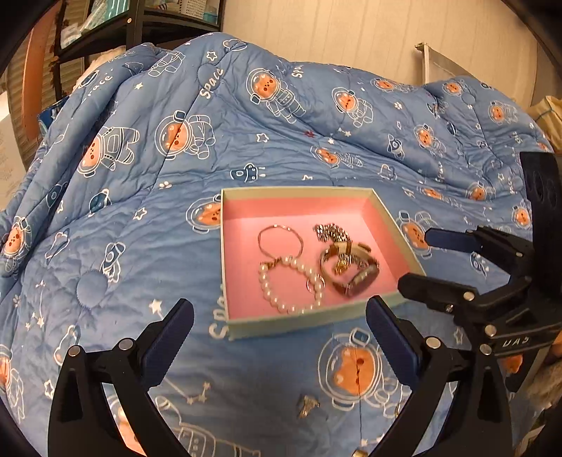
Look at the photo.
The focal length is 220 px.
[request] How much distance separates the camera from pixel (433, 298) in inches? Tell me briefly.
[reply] Roughly 4.0 inches.
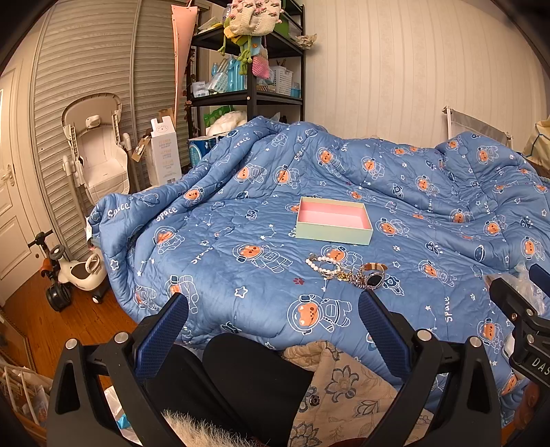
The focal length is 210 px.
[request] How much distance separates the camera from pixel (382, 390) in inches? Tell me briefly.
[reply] Roughly 8.0 inches.
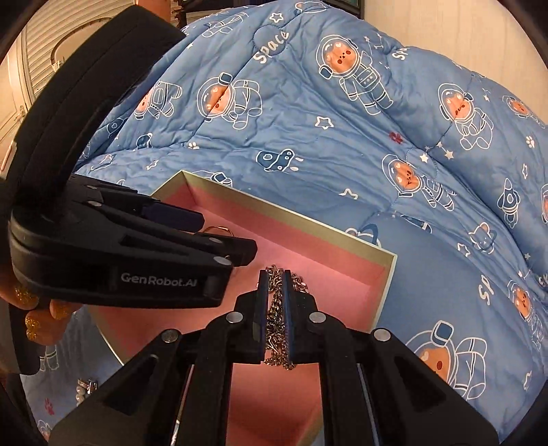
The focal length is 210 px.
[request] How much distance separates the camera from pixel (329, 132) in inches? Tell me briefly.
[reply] Roughly 10.7 inches.
